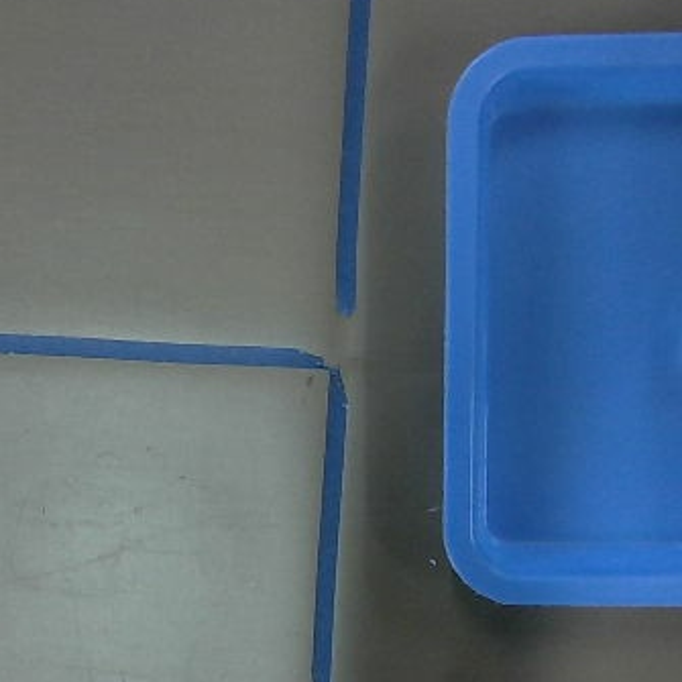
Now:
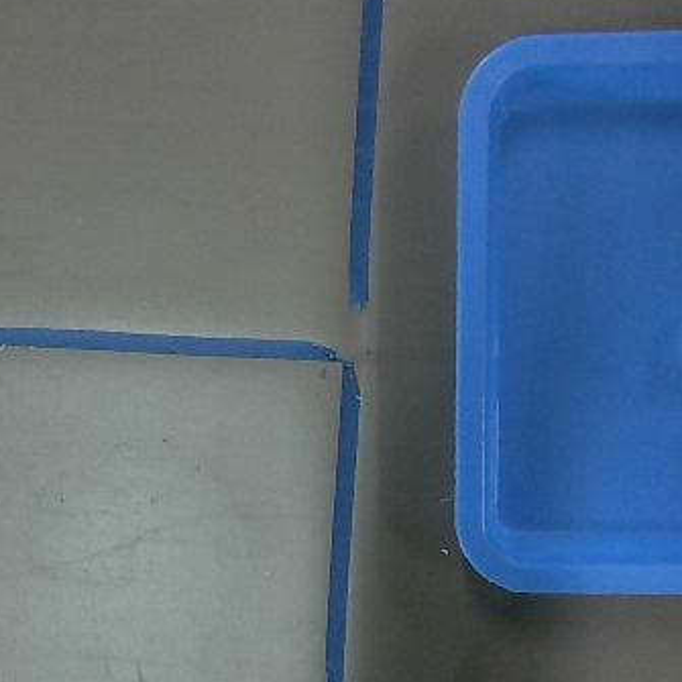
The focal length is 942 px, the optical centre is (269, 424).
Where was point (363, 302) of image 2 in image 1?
[350, 309]
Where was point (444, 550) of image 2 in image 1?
[432, 561]
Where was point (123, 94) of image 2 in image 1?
[104, 95]
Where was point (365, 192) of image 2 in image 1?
[352, 196]
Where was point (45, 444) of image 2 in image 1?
[26, 453]
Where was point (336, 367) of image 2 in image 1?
[323, 375]
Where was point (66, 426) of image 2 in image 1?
[47, 435]
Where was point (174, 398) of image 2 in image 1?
[157, 406]
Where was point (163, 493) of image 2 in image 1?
[147, 503]
